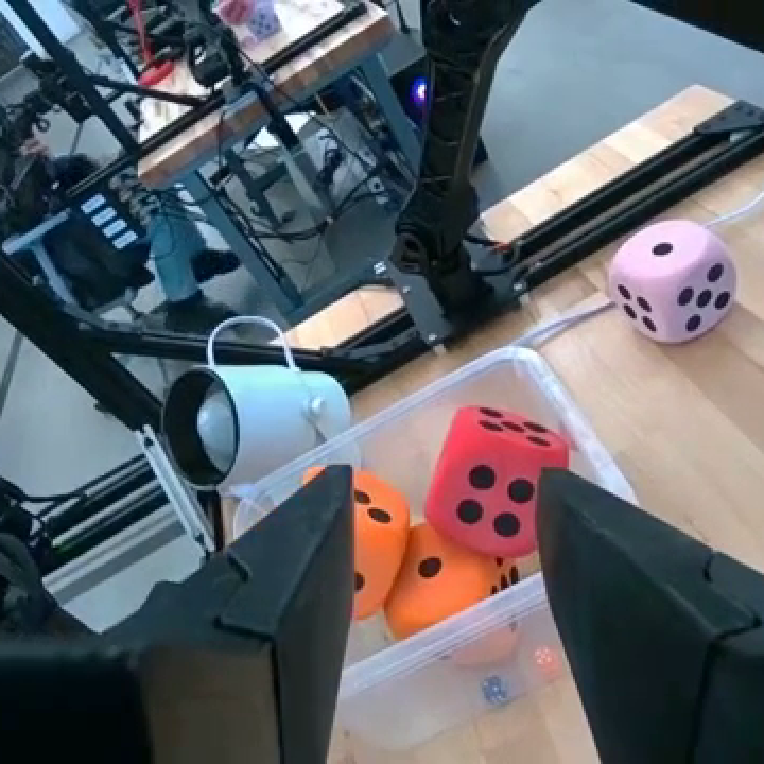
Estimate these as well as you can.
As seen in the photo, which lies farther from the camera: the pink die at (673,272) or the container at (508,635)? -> the pink die
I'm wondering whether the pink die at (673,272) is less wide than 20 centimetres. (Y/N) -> Y
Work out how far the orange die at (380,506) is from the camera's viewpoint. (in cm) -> Estimated at 48.0 centimetres.
